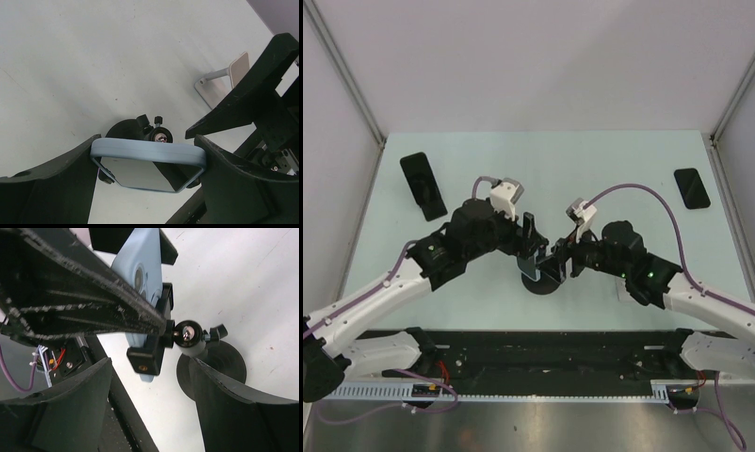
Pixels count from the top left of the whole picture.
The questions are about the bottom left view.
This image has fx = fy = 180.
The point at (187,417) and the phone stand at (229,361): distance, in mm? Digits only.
115
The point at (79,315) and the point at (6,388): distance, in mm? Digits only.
524
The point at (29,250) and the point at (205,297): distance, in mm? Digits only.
328
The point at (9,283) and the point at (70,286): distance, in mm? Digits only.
26
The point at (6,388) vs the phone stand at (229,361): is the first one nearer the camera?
no
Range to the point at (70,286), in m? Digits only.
0.095
